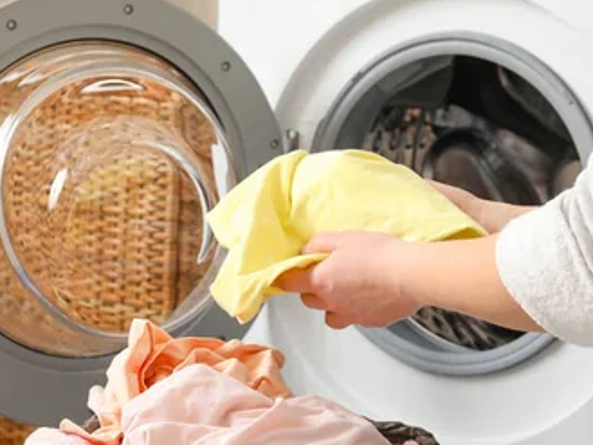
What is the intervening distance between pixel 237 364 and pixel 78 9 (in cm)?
45

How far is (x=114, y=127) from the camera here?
162cm

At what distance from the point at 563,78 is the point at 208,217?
39cm

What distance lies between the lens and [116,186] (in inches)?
64.4

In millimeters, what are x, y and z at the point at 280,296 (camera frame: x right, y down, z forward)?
(-20, 89, 1584)

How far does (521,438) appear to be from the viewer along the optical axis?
1.40m

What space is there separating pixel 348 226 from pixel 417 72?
369mm

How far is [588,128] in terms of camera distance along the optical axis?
136 centimetres

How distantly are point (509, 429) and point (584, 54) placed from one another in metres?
0.40

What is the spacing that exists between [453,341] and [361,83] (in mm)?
323

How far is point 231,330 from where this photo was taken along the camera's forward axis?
5.12 feet

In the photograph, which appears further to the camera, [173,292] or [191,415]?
[173,292]

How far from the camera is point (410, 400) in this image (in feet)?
4.88

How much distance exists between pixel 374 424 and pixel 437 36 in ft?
1.43

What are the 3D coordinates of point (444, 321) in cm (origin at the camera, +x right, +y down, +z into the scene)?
(17, 12, 157)

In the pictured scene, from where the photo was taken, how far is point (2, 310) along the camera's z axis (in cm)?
150

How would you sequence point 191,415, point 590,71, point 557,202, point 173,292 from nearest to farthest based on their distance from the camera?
point 557,202, point 191,415, point 590,71, point 173,292

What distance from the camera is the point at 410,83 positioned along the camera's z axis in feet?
5.04

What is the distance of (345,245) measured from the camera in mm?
1126

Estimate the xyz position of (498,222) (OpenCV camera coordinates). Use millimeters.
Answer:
(195, 0, 1286)

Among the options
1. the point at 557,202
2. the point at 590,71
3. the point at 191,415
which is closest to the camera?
the point at 557,202

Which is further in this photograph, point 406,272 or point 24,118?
point 24,118

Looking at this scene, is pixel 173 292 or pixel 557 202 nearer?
pixel 557 202
